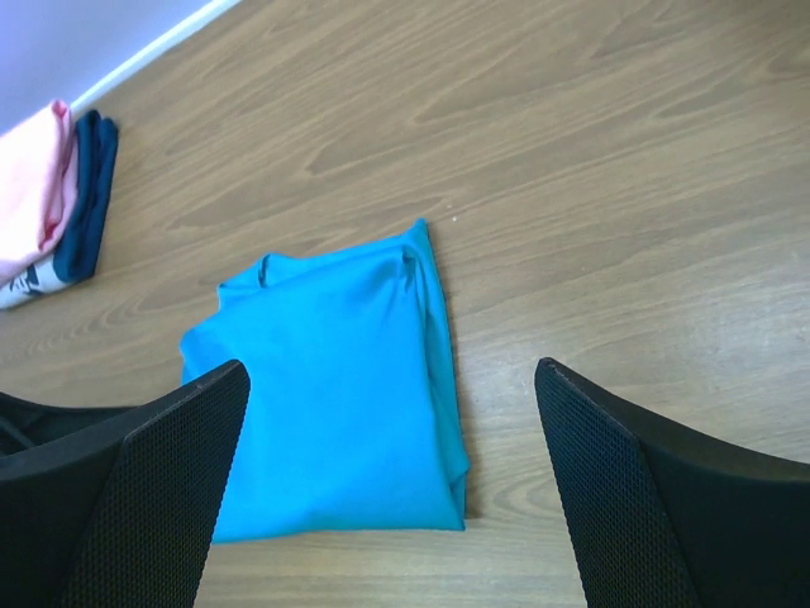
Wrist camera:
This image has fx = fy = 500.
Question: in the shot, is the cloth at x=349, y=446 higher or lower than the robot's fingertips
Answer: lower

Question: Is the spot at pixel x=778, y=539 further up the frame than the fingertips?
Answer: no

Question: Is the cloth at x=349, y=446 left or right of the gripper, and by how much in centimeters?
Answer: left by 3.2

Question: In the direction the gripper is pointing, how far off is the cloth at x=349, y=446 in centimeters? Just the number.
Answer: 6.0

